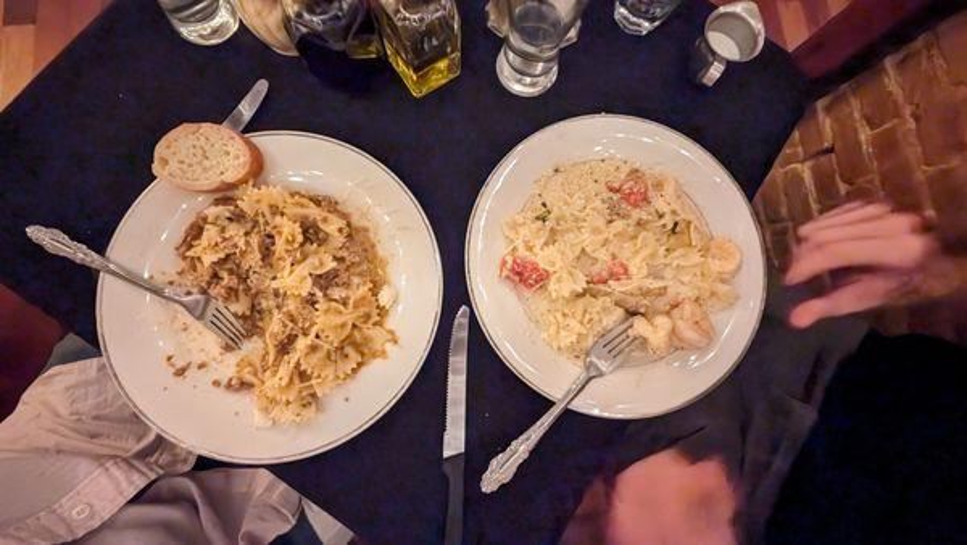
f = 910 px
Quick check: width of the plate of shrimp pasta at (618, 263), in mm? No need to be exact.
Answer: 256 mm.
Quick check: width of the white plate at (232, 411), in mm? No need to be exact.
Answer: 280 mm.
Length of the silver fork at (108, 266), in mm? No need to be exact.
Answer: 192 mm.
